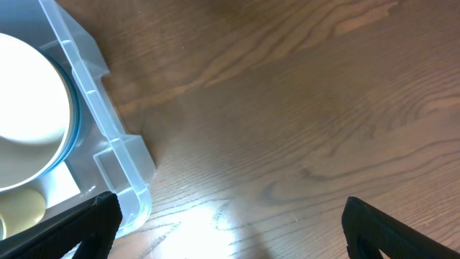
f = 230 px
Identify whether the container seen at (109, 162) is left or right of the gripper in the image. Tell me briefly.
Answer: I'd say left.
How far in the gripper's pointing direction does the container lie beyond the fingertips? Tell me briefly.
Answer: 21.9 centimetres more.
